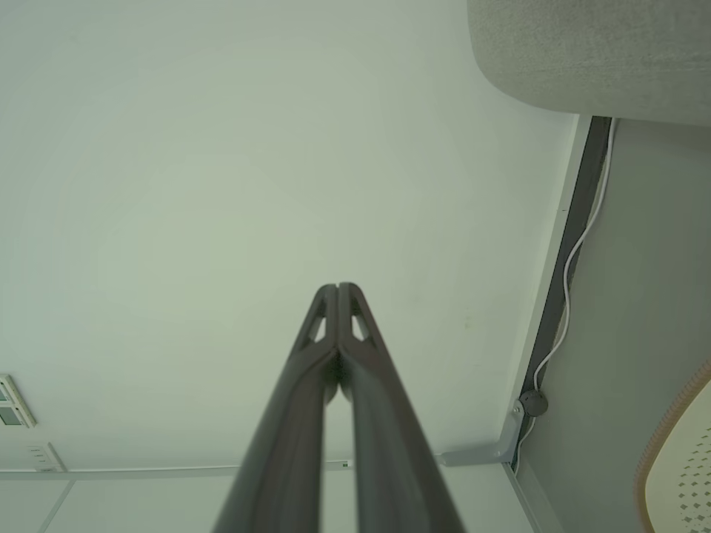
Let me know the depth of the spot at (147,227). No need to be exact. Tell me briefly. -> 58 cm, roughly.
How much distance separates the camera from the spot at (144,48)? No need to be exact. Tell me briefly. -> Its depth is about 46 cm.
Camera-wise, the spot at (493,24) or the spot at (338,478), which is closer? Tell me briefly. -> The nearer one is the spot at (493,24).
